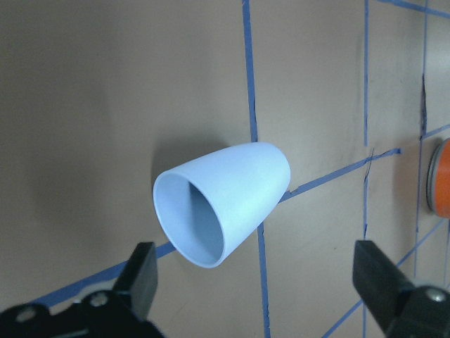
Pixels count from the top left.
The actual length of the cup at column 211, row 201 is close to twelve centimetres.
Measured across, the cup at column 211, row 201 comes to seven centimetres.
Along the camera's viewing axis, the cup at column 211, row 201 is twenty-two centimetres out.
